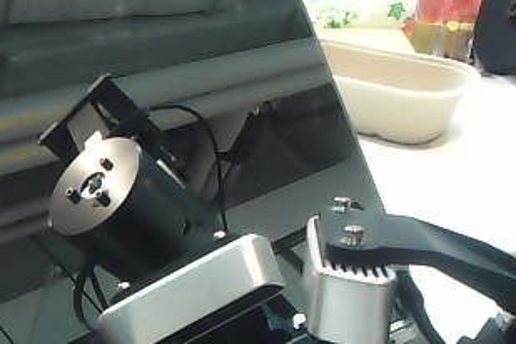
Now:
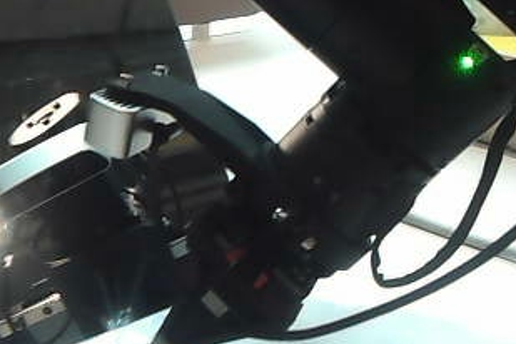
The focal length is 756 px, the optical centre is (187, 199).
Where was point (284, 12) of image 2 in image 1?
moved
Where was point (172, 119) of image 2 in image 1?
moved
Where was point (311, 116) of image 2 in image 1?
moved
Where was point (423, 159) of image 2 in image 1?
moved
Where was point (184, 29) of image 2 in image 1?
hidden
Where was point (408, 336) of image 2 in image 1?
hidden
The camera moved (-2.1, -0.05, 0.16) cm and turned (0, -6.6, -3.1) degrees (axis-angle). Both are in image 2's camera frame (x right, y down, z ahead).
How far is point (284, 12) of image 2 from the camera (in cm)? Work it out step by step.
Same point in image 1: it moved, so can't triangulate
Estimated depth ≈ 28.3 cm
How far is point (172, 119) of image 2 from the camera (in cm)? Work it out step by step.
Same point in image 1: it moved, so can't triangulate
Estimated depth ≈ 33.5 cm
